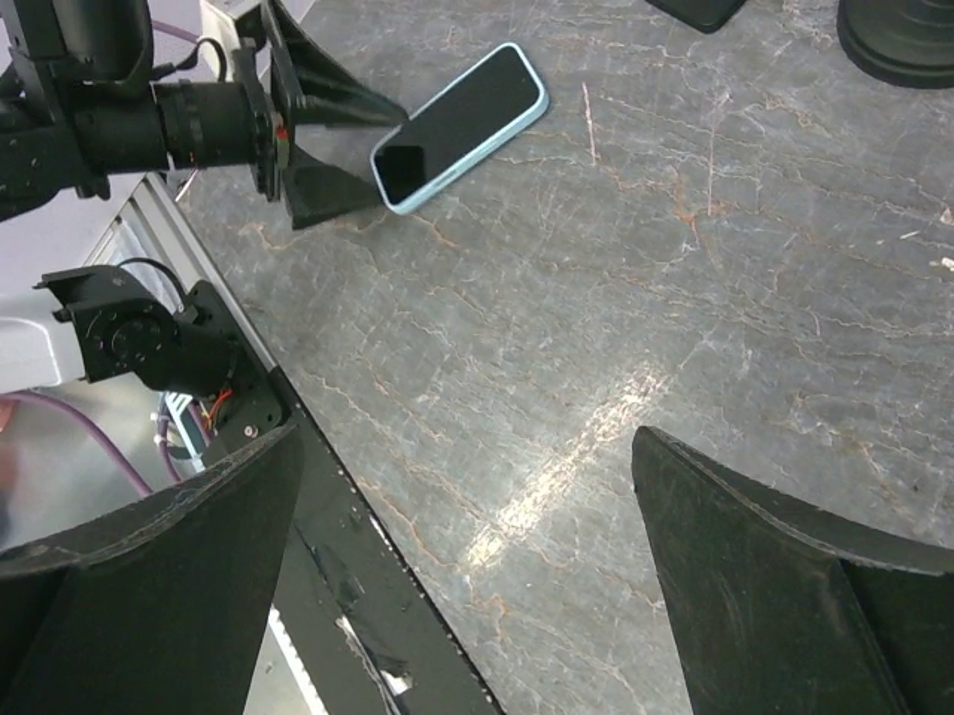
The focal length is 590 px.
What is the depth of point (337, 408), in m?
0.470
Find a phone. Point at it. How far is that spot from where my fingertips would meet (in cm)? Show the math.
Where the fingertips would meet: pixel (466, 440), depth ≈ 14.9 cm
Phone: pixel (498, 97), depth ≈ 44.2 cm
Forward = object depth − fingertip depth = 44.2 − 14.9 = 29.3 cm
Right of the fingertips ≈ 2.0 cm
Down from the fingertips ≈ -22.0 cm
Total distance = √(forward² + right² + down²) = √(29.3² + 2.0² + (-22.0)²) = 36.7 cm
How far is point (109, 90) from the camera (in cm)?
35.0
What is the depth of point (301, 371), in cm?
49.9
